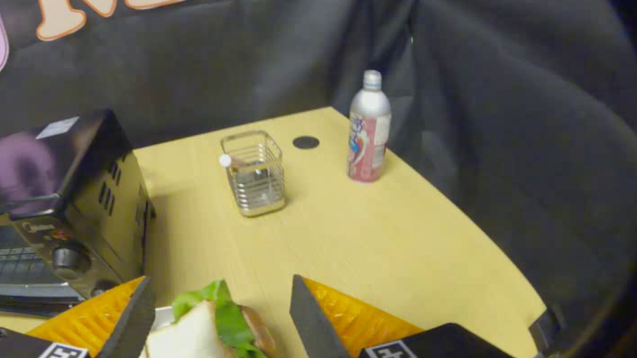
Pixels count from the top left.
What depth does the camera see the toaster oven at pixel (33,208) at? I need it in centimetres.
around 14 centimetres
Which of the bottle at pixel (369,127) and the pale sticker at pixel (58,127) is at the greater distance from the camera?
the bottle
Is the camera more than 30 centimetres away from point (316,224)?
yes
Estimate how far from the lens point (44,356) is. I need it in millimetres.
around 39 millimetres
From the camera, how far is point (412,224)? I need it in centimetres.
around 41 centimetres
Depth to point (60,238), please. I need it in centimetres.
around 15 centimetres
